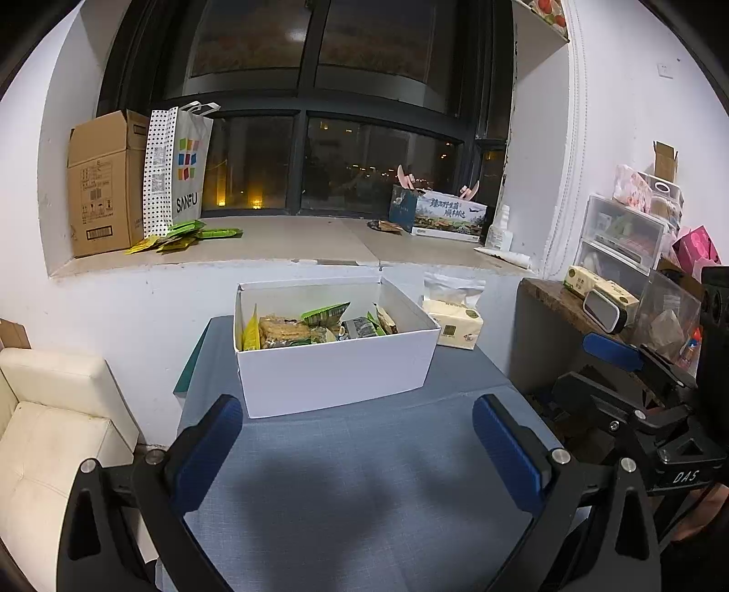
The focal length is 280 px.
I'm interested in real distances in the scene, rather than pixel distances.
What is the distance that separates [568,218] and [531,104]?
0.435m

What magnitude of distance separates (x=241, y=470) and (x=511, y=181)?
1.093 meters

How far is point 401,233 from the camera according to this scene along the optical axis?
36.23 inches

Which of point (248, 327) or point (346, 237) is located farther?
point (346, 237)

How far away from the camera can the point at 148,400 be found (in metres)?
0.635

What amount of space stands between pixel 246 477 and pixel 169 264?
1.497 ft

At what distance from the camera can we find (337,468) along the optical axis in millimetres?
307

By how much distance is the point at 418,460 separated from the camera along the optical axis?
327 mm

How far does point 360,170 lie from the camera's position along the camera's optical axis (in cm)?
100.2

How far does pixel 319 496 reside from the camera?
26.9 cm

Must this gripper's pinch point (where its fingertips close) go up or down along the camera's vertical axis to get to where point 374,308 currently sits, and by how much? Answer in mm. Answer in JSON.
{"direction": "up", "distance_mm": 49}

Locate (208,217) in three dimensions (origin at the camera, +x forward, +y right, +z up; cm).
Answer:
(91.5, -57.7, 37.3)

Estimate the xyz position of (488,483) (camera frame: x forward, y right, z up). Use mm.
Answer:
(293, 170, -222)

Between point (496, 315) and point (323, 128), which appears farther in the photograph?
point (323, 128)

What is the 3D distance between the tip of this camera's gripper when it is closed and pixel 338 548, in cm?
22.2

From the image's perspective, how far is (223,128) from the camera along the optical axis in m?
0.786

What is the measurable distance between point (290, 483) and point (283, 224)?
767 millimetres

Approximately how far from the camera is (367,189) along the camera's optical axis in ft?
3.438

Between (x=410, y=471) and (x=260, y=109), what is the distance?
3.689 ft

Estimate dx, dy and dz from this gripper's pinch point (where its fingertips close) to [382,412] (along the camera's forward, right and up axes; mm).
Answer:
(267, 34, -109)

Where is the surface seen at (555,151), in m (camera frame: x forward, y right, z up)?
(0.599, 0.611, 0.511)

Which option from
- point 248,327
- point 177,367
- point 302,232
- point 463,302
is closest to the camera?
point 248,327

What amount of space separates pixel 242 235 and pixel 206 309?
9.99 inches

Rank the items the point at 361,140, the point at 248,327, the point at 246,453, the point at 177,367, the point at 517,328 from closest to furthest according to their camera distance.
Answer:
the point at 246,453 → the point at 248,327 → the point at 177,367 → the point at 517,328 → the point at 361,140

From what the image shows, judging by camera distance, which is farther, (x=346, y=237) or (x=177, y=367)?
(x=346, y=237)

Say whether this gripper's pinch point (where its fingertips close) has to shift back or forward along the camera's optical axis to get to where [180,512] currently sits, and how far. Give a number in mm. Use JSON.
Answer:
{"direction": "back", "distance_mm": 76}

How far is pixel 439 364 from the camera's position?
0.517 metres
